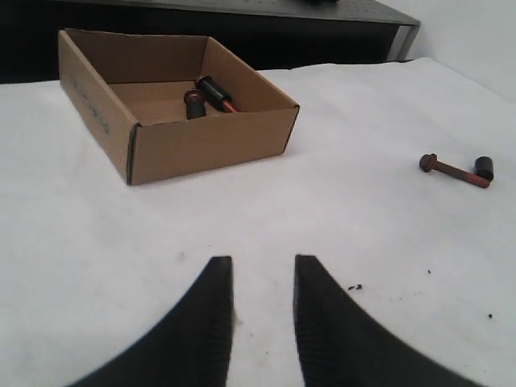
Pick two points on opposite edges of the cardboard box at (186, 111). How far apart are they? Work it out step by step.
Actual size ≈ 18.2 cm
Edge pixels: (75, 105), (296, 117)
Apparent size = √((296 - 75)² + (117 - 105)²) = 221 px
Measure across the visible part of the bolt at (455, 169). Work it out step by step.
Actual size ≈ 6.5 cm
Edge pixels: (420, 160), (481, 177)
Apparent size = √((481 - 420)² + (177 - 160)²) = 63 px
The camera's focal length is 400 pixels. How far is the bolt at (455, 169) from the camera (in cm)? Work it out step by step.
Distance = focal length × actual size / apparent size = 400 × 6.5 / 63 = 41.3 cm
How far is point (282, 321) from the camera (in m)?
0.22
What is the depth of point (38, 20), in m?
0.38
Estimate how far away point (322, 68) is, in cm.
58.9
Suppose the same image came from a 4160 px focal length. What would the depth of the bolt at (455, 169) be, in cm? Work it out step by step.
Distance = focal length × actual size / apparent size = 4160 × 6.5 / 63 = 429.2 cm
